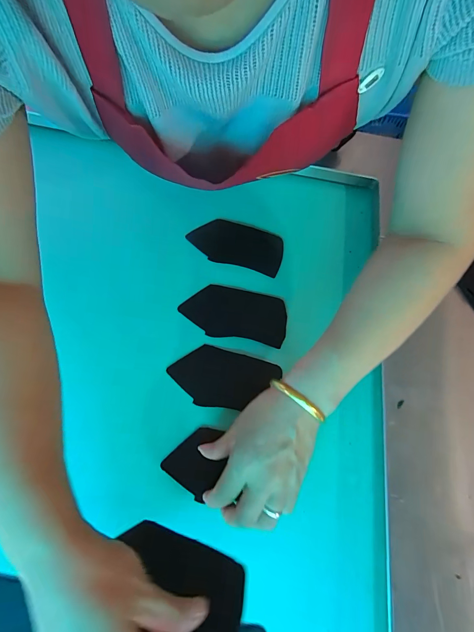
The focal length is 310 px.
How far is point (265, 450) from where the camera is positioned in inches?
10.90

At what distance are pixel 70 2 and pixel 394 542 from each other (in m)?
0.47

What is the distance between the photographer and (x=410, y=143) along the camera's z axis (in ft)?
0.85

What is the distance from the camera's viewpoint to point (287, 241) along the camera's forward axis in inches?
17.85

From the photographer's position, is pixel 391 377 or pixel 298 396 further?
pixel 391 377

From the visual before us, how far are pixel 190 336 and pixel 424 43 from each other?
0.32 m

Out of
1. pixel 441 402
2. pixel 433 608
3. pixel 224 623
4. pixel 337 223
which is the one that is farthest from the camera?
pixel 337 223

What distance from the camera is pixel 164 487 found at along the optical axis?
0.32 meters

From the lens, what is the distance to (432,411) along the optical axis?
354 millimetres

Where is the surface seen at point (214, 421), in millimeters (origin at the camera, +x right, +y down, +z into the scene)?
(-25, 116, 348)

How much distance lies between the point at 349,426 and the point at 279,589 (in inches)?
6.85

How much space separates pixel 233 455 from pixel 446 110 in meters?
0.33

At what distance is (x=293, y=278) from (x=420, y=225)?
178mm

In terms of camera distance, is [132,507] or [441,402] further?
[441,402]

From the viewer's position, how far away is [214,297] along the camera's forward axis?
41.2cm

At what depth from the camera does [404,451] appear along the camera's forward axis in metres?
0.34

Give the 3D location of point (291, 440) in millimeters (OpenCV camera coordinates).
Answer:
(49, 111, 282)

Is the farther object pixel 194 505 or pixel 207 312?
pixel 207 312

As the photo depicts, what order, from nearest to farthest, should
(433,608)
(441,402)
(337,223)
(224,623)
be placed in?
(224,623) → (433,608) → (441,402) → (337,223)

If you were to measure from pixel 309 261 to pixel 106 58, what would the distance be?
32.1cm

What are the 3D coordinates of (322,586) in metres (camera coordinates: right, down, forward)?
(0.084, 0.265, 0.309)

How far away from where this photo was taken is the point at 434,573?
29.9 cm

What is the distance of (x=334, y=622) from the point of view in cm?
29.7
